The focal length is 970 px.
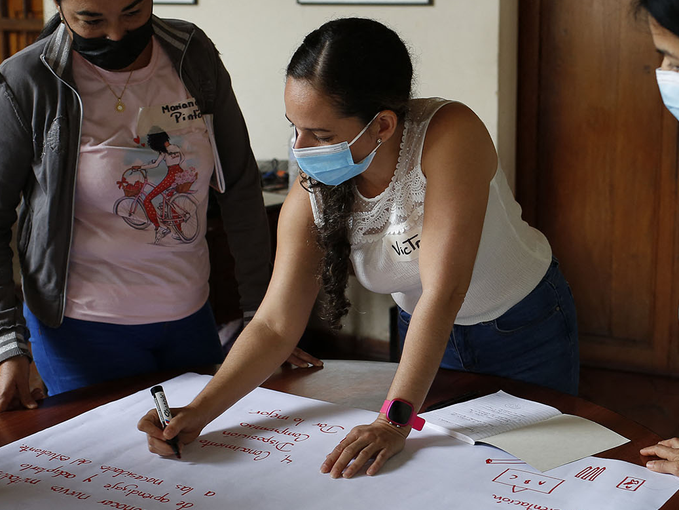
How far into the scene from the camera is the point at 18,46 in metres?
5.65

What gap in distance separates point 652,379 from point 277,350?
2694 millimetres

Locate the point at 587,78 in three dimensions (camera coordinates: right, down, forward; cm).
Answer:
(101, -72, 389)

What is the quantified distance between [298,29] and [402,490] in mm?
3274

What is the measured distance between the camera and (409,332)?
1592mm

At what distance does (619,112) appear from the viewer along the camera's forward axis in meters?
3.85

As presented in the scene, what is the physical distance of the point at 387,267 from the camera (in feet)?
5.65

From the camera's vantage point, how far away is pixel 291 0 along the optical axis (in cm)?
432

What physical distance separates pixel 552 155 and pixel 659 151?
1.48 feet

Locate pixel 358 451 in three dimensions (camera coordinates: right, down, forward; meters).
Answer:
(0.03, 0.29, 1.41)

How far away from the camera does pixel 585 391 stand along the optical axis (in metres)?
3.84

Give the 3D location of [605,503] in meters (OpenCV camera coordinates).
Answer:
(0.35, 0.33, 1.26)

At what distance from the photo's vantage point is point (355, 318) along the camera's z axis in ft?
14.7

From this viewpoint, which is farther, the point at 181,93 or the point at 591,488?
the point at 181,93

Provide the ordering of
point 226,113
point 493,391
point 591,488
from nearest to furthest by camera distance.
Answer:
point 591,488, point 493,391, point 226,113

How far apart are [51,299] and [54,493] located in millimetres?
587

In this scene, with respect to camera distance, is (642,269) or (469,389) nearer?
(469,389)

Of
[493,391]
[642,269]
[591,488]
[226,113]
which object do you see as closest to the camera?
[591,488]

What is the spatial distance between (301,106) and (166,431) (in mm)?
548

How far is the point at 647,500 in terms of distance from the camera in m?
1.26

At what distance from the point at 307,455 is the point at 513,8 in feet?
9.53

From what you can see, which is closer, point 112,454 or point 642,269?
point 112,454

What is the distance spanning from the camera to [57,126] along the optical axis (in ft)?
6.08
